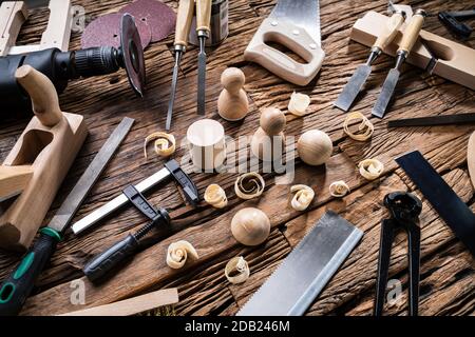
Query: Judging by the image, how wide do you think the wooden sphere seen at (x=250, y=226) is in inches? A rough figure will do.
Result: 2
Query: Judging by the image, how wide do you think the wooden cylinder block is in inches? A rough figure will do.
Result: 2
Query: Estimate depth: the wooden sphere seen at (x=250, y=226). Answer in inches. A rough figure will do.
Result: 31
